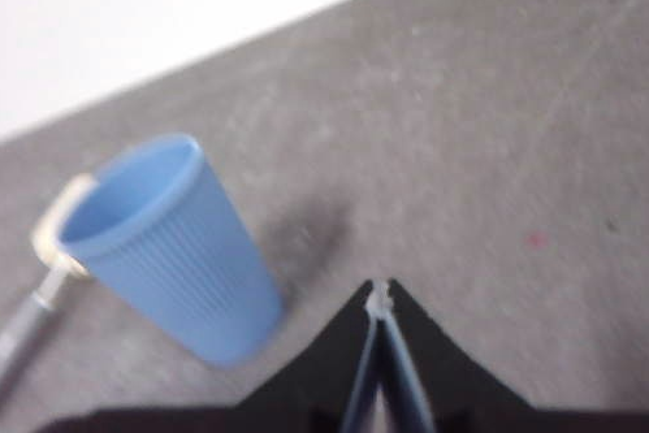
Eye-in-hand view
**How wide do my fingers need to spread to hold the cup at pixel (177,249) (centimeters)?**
7.0

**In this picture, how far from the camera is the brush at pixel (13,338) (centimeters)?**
41.9

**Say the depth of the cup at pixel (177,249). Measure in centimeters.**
27.6

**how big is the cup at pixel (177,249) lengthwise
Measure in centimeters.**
12.7

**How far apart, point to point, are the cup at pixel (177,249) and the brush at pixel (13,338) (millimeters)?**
233

